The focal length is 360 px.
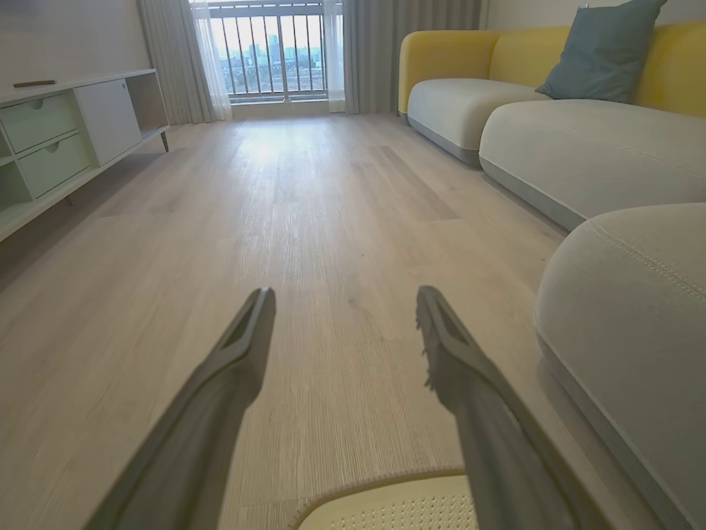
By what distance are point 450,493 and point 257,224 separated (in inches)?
45.01

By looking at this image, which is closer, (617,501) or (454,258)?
(617,501)

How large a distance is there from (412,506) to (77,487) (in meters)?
0.53

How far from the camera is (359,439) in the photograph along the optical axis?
2.051 ft

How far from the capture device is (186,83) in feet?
9.96

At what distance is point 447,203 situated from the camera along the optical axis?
4.868 ft

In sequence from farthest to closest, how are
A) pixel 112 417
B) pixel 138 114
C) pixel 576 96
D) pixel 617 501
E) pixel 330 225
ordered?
pixel 138 114, pixel 576 96, pixel 330 225, pixel 112 417, pixel 617 501

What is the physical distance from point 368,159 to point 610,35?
1235 millimetres

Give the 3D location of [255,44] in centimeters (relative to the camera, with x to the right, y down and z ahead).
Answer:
(-88.6, -199.5, 318.6)

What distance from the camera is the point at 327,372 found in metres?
0.75

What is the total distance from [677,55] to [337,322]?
1.57m

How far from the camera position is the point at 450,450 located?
23.50 inches

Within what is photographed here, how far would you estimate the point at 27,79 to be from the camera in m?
1.52

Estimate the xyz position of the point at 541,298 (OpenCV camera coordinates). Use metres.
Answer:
(0.342, 0.061, 0.653)

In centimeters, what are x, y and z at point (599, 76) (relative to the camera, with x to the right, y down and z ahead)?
(104.9, -80.1, 147.0)

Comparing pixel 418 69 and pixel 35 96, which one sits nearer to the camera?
pixel 35 96

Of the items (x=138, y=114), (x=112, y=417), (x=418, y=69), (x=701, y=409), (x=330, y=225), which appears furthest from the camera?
(x=418, y=69)

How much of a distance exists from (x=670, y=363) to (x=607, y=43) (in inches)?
64.10

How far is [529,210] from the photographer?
4.620 ft

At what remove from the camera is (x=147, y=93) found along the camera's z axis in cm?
203.9

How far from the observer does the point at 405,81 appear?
271.0 cm

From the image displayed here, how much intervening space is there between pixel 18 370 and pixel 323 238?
2.815 feet

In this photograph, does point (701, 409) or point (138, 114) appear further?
point (138, 114)
